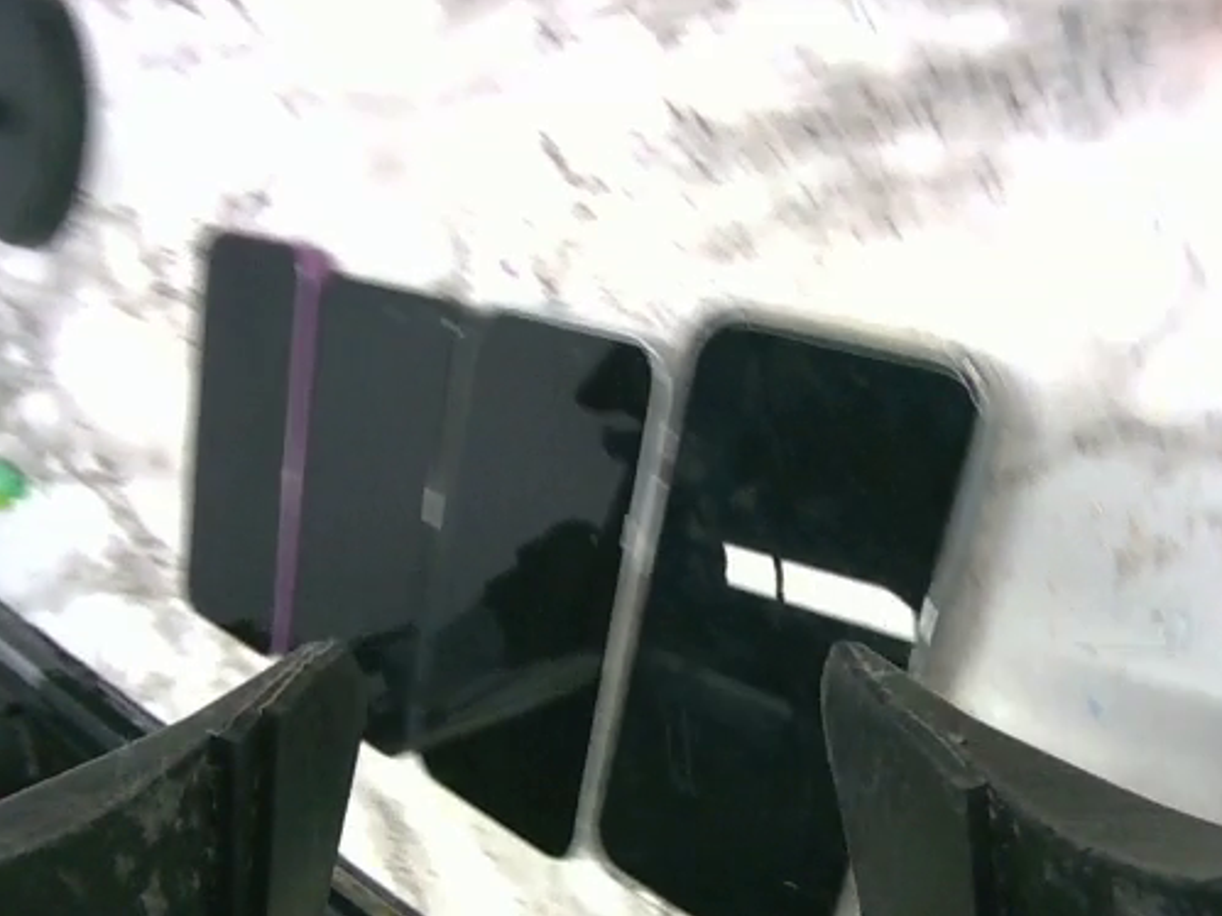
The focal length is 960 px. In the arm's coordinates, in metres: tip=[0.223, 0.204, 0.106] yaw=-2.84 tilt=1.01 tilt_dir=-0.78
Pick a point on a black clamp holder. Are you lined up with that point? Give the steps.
Black clamp holder: pixel (20, 104)
Going straight down, the gripper lands at: (820, 618)
Error right in the image ~ -0.363 m
Error up in the image ~ 0.207 m
Image right, in the arm's axes = (cos(yaw), sin(yaw)) = (cos(-2.84), sin(-2.84)) = (-0.955, -0.297)
Image up, in the arm's axes = (-sin(yaw), cos(yaw)) = (0.297, -0.955)
Move = error right * image right + error up * image up = -0.363 * (-0.955, -0.297) + 0.207 * (0.297, -0.955) = (0.408, -0.090) m
New position = tip + move = (0.223, 0.204) + (0.408, -0.090) = (0.631, 0.114) m
Distance to move = sqrt(0.408**2 + (-0.090)**2) = 0.418 m
Lined up (within 0.02 m)? 0.418 >= 0.02, so no
